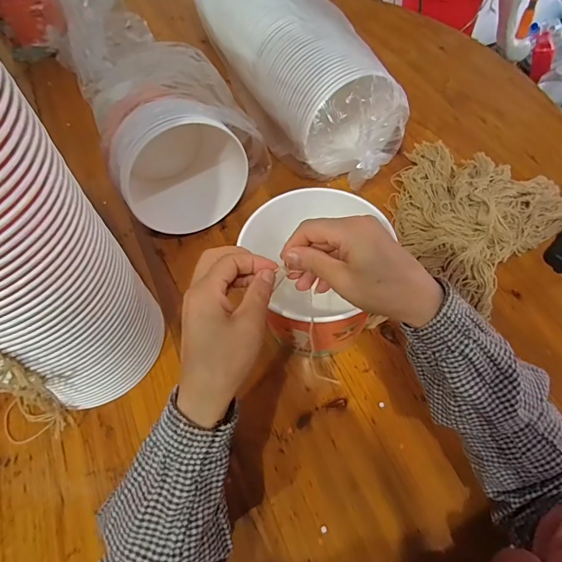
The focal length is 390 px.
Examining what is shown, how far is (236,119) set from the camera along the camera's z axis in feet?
1.660

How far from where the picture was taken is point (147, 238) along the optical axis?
600mm

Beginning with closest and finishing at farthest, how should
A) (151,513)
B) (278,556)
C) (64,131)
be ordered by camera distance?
(151,513)
(278,556)
(64,131)

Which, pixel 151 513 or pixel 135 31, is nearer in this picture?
pixel 151 513

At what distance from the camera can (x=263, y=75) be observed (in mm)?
597

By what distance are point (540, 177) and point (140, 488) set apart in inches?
26.36

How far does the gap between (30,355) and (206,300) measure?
0.577ft

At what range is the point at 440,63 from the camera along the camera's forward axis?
2.529 ft

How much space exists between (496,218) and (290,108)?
32.4cm

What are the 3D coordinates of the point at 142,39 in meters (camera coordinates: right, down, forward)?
(-0.303, -0.532, 0.855)

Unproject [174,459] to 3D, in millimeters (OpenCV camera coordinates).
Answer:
(-69, 118, 273)

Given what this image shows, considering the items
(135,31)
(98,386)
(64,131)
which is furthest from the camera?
(135,31)

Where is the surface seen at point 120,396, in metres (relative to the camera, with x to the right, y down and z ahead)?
(-0.182, 0.131, 0.471)

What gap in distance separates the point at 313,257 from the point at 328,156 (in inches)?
11.45

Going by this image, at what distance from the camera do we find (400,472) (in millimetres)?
408

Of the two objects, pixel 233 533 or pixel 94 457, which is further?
pixel 94 457

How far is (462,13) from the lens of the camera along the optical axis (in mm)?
1336

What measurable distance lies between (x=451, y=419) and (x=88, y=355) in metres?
0.339

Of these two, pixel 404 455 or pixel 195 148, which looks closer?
pixel 404 455

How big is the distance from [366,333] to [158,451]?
0.283 metres

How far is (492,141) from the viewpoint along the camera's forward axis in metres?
0.647

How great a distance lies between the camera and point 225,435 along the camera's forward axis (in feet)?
0.929

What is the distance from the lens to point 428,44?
0.820m
